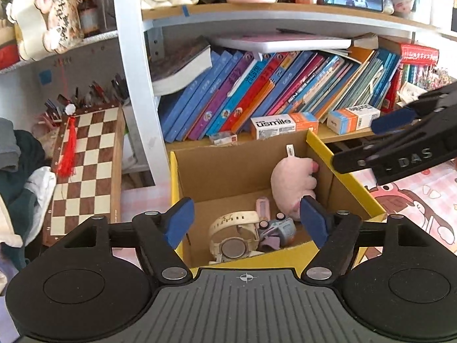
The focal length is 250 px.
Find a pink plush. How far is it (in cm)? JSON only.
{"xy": [292, 179], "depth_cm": 38.5}
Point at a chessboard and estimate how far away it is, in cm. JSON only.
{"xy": [84, 194], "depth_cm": 34.1}
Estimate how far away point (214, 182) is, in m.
0.424
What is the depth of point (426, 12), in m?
0.425
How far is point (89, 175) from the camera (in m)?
0.361
